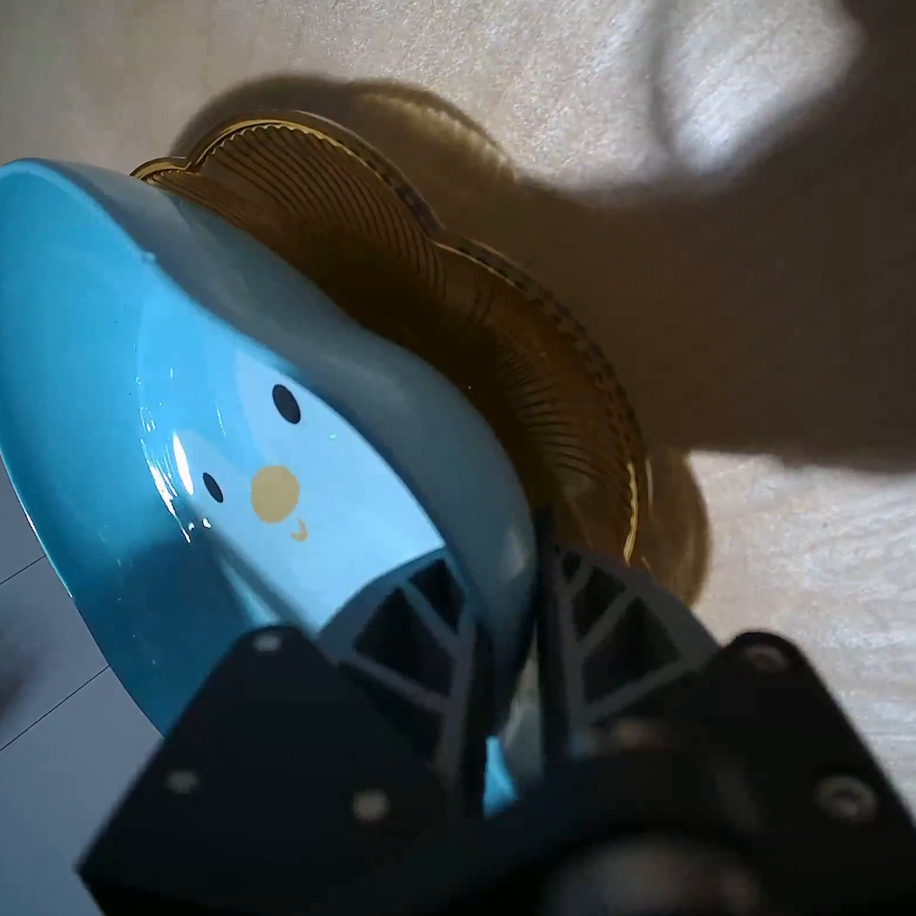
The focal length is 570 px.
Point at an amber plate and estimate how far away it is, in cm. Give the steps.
Position in the image: (293, 178)
Edge pixels: (217, 128), (642, 488)
Span in the image = sqrt((642 - 217)^2 + (488 - 128)^2) = 557 px
Actual span: about 14.8 cm
Depth = focal length * actual span / span in the image = 570 * 14.8 / 557 = 15.1 cm
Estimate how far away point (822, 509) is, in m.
0.130
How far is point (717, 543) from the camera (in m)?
0.147
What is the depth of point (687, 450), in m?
0.141
